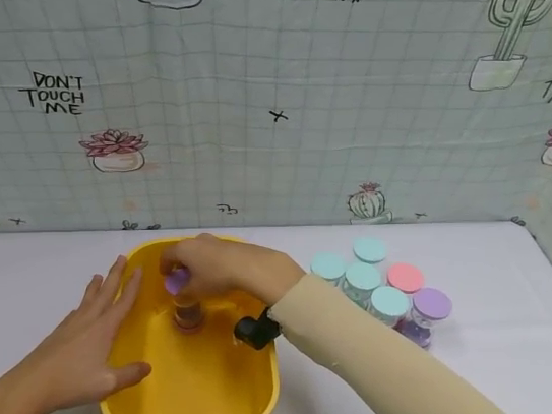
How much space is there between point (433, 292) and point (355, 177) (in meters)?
0.20

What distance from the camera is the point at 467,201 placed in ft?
2.57

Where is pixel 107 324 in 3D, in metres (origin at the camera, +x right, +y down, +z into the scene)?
(-0.165, 0.127, 0.480)

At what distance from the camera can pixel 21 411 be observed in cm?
39.6

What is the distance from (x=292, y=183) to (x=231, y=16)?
286 millimetres

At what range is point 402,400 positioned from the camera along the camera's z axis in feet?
1.24

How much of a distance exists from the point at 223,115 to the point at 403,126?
22.9 cm

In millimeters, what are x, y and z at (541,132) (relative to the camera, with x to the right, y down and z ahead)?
(356, -112, 687)

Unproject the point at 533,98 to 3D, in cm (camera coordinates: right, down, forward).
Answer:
(31.7, -14.9, 62.8)

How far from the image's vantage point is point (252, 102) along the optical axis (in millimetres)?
581

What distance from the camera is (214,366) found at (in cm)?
61.5

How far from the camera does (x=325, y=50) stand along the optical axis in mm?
531

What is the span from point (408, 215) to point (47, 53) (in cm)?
57.7

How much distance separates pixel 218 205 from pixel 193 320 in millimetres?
199

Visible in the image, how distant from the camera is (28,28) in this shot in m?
0.47

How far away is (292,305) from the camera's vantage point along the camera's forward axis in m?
0.43

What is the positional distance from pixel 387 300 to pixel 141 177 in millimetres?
368

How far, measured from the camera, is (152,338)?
2.079ft
